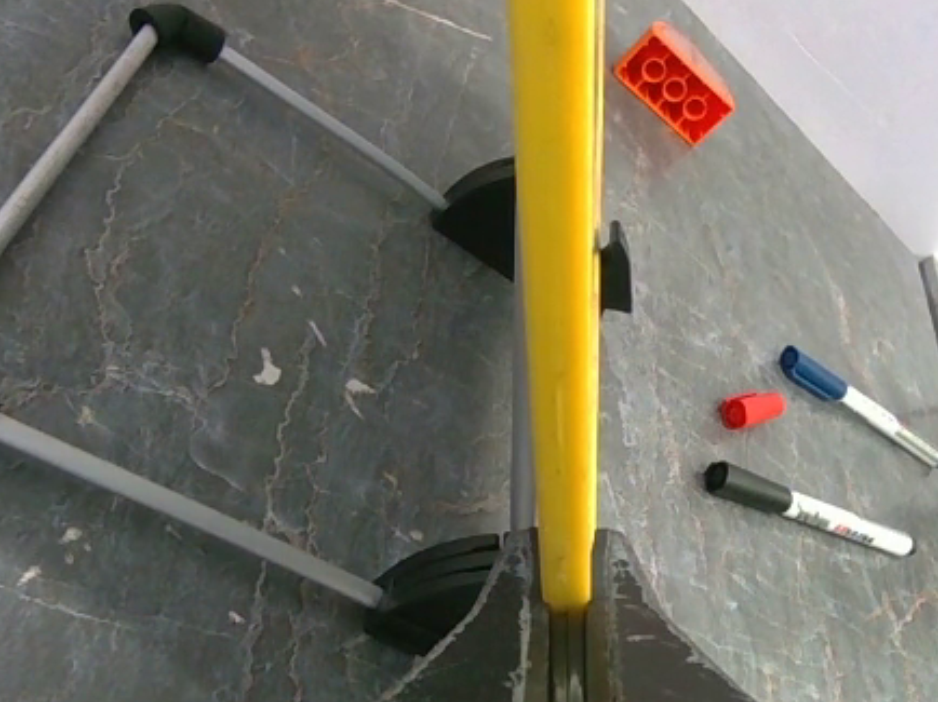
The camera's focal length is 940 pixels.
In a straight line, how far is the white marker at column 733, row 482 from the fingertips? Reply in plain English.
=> From the fingertips, the distance to the white marker at column 733, row 482 comes to 191mm.
